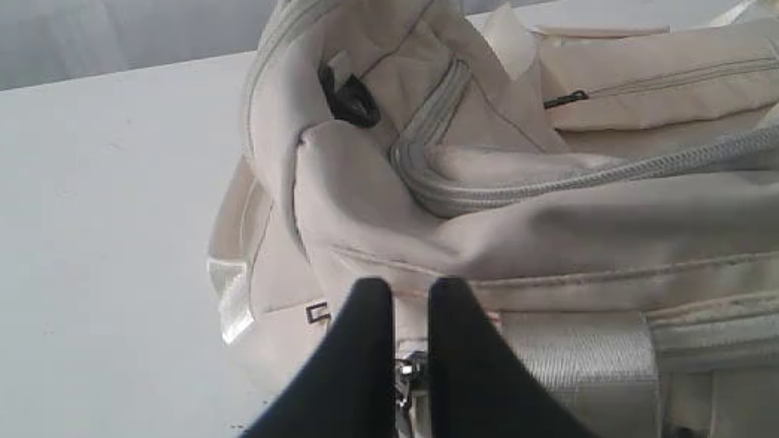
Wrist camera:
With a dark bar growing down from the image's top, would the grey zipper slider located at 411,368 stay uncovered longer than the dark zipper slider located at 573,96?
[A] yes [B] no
[A]
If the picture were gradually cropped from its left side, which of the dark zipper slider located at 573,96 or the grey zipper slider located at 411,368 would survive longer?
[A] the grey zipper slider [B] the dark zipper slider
[B]
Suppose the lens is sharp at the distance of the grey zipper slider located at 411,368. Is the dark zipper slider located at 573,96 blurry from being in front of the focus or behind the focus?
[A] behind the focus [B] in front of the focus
[A]
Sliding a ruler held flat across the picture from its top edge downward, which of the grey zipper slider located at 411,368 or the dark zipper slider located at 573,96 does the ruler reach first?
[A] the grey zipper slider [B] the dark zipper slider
[B]
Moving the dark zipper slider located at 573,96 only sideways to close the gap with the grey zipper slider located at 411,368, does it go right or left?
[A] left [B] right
[A]
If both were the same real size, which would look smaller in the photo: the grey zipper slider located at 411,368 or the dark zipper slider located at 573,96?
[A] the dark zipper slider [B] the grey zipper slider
[A]
